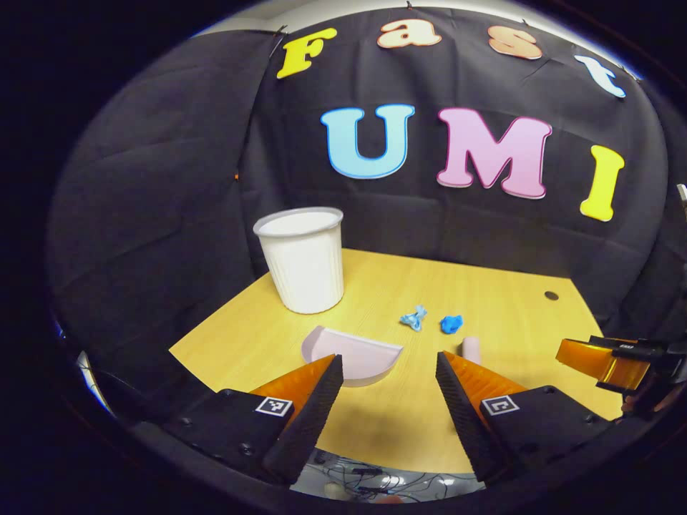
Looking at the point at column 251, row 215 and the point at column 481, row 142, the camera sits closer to the point at column 481, row 142.
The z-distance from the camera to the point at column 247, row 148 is 872 millimetres.
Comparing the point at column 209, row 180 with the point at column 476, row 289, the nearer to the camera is the point at column 476, row 289.
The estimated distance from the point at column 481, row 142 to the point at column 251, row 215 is 990 millimetres.
